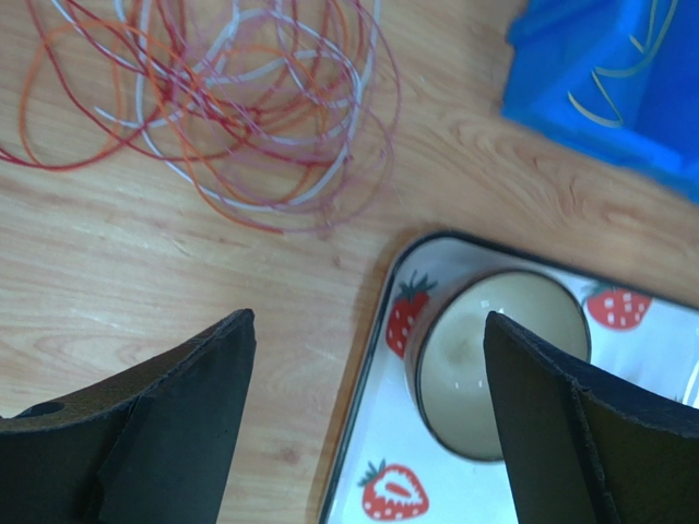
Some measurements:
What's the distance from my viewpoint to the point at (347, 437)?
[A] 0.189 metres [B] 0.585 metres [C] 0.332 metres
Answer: C
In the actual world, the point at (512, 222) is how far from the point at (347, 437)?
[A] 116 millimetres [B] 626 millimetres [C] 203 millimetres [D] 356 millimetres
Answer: C
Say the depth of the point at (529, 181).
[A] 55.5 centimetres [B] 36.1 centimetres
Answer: B
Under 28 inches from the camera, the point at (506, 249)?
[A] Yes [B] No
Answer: A
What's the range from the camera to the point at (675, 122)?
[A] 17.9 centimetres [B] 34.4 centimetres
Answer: B
